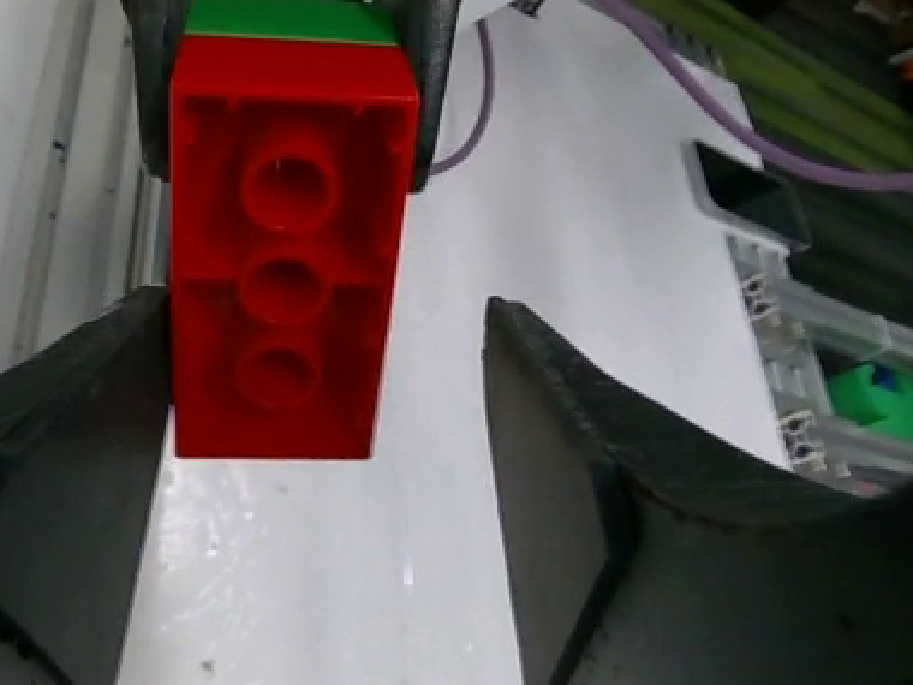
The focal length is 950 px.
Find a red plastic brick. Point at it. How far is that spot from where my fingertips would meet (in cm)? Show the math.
Where the fingertips would meet: at (324, 316), depth ≈ 14.9 cm
Red plastic brick: at (294, 239), depth ≈ 12.9 cm
Forward = object depth − fingertip depth = 12.9 − 14.9 = -2.0 cm
Right of the fingertips ≈ -0.3 cm
Down from the fingertips ≈ -1.3 cm
Distance = √(forward² + right² + down²) = √((-2.0)² + (-0.3)² + (-1.3)²) = 2.4 cm
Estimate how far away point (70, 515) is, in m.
0.10
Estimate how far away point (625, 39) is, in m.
0.90
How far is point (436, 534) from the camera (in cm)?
49.6
